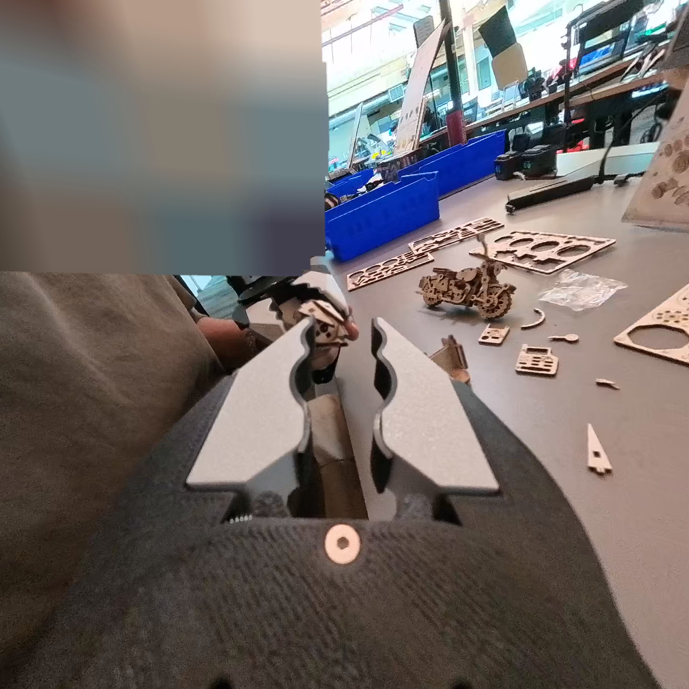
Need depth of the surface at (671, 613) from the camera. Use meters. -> 0.120 meters
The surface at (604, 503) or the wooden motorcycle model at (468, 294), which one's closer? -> the surface at (604, 503)
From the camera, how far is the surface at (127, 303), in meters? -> 0.240 meters
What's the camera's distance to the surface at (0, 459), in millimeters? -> 130 millimeters
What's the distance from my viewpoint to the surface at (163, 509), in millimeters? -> 58 millimeters
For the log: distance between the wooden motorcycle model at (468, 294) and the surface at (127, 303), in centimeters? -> 33.7 centimeters
